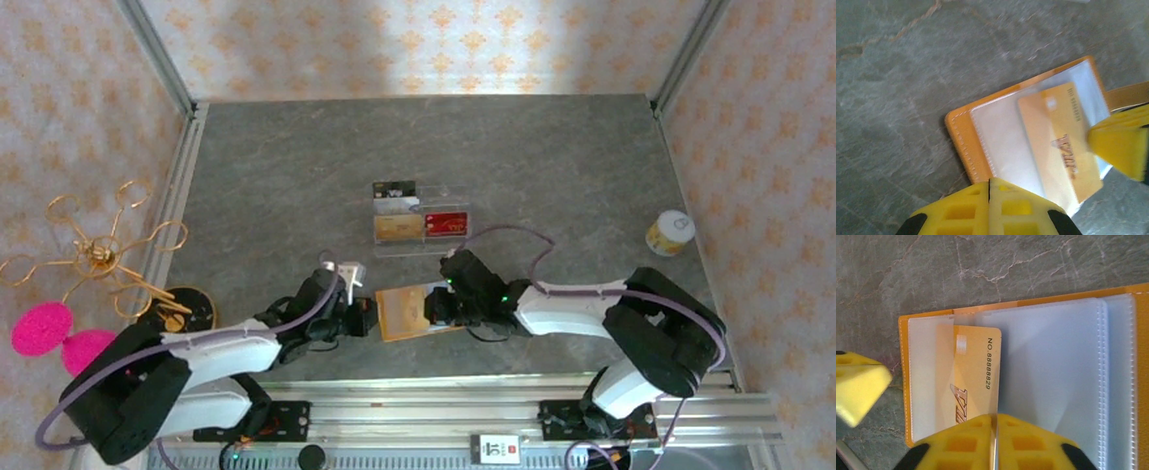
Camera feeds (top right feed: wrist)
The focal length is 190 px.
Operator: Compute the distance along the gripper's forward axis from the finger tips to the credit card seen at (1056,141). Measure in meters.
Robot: Roughly 0.044 meters.
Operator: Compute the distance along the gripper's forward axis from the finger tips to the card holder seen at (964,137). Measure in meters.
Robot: Roughly 0.019 meters.
